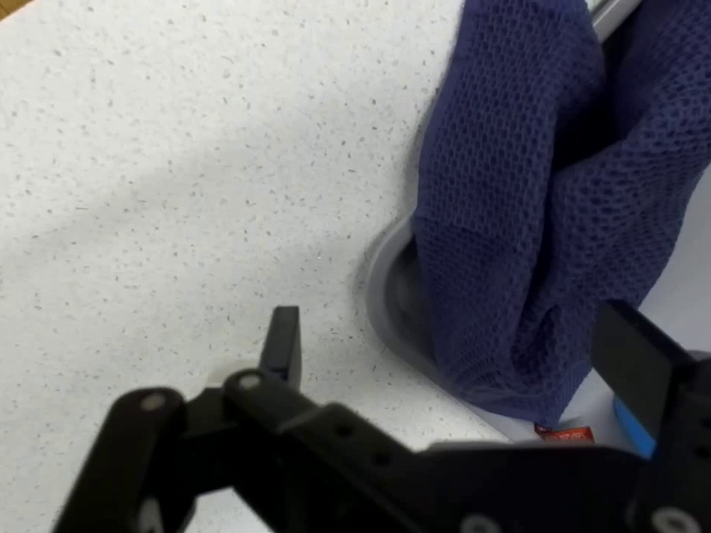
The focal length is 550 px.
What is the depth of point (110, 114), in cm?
27.6
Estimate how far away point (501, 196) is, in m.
0.246
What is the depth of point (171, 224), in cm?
30.1
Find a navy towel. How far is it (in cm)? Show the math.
Pixel: (577, 133)
Edges: (423, 141), (681, 220)
Size in pixels = √((681 - 423)² + (220 - 141)²) = 270 px
Physical size ≈ 12.7 cm
Depth = focal length × physical size / size in pixels = 550 × 12.7 / 270 = 25.9 cm
